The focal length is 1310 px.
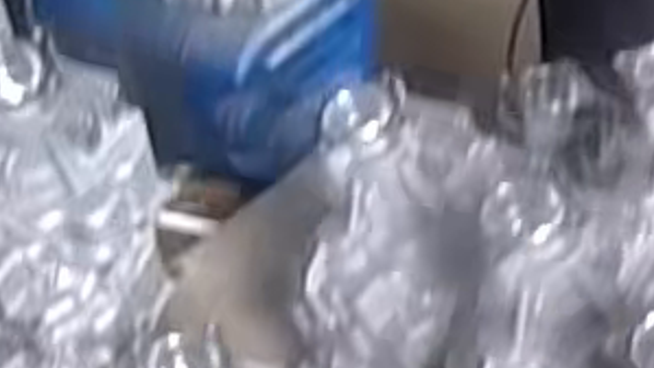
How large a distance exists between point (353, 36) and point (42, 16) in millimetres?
417

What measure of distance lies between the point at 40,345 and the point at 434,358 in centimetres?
36.3

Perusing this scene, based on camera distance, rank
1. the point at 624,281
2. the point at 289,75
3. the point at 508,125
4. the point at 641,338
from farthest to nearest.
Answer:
1. the point at 289,75
2. the point at 508,125
3. the point at 624,281
4. the point at 641,338

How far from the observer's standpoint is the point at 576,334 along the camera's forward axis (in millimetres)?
1108

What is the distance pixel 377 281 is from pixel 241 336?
1.024ft

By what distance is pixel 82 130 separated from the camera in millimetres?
1126

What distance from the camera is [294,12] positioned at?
1.59 m

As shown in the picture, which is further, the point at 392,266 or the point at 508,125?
the point at 508,125

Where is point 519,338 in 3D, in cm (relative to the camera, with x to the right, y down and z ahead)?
(16.0, 12.9, 110.7)

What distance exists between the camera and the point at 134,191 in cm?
118.3

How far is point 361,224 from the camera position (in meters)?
1.24

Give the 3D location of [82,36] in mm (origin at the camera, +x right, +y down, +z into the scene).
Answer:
(-316, -191, 1684)

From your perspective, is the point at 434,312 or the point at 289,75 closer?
the point at 434,312

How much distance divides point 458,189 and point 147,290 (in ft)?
1.03

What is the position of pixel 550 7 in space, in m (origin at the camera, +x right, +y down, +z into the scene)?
(0.292, -0.231, 1.762)

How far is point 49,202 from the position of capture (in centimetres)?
112.5

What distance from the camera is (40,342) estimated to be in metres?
1.10

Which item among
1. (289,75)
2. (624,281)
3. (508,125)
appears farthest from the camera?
(289,75)

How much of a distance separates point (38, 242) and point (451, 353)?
0.37m

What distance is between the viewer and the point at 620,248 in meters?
1.13

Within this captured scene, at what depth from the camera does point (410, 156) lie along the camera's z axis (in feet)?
4.03

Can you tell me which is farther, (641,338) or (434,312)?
(434,312)

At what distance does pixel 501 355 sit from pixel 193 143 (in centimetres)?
65.2
